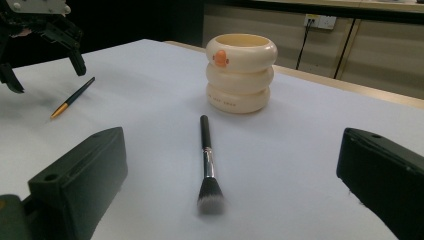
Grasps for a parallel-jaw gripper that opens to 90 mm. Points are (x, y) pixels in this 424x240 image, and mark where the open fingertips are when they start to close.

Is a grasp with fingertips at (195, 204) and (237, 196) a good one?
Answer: No

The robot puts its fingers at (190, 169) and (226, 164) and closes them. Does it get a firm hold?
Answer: Yes

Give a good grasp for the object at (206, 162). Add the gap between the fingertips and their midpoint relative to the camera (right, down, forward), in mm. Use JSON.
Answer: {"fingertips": [[192, 154], [221, 154]], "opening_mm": 33, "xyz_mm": [-5, 40, 250]}

